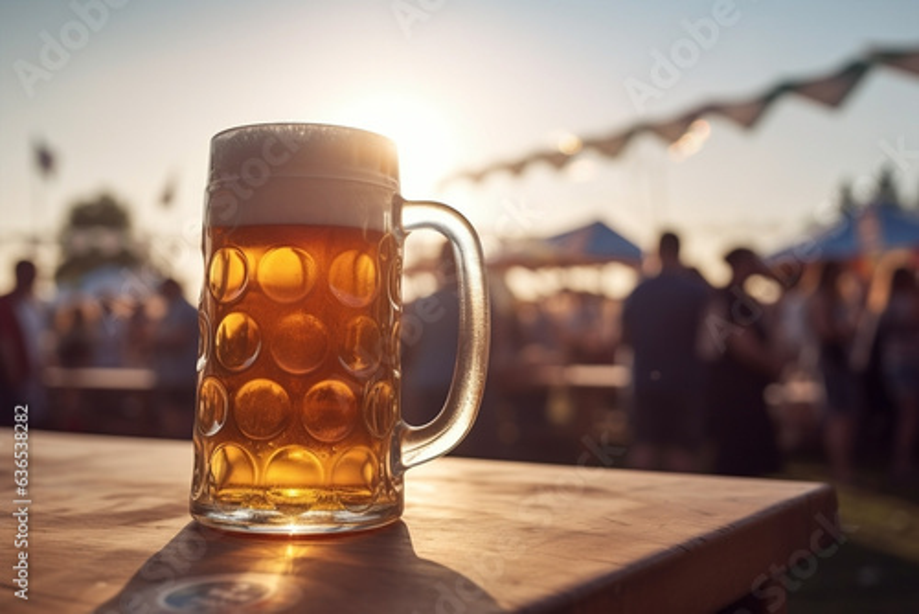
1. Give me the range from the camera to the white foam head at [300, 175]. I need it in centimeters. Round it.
69 cm
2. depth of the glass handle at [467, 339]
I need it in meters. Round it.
0.70 m
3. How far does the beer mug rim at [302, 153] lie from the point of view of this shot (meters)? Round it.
0.70 m
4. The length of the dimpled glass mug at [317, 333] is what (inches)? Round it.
8 in
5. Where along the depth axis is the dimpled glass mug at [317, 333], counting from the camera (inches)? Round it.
27 in
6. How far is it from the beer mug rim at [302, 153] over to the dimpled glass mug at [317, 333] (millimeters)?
89 mm
